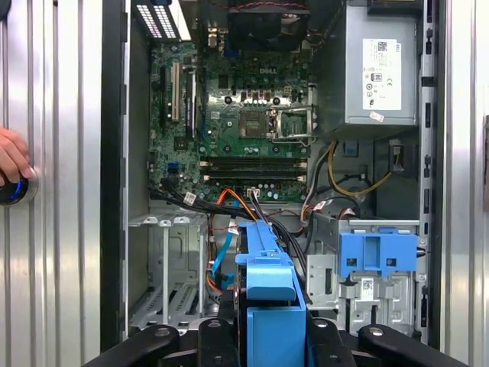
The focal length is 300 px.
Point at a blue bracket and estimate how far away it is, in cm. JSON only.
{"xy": [386, 251], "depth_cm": 31.8}
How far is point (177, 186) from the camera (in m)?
0.46
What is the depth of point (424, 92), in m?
0.32
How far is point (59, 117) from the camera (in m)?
0.48
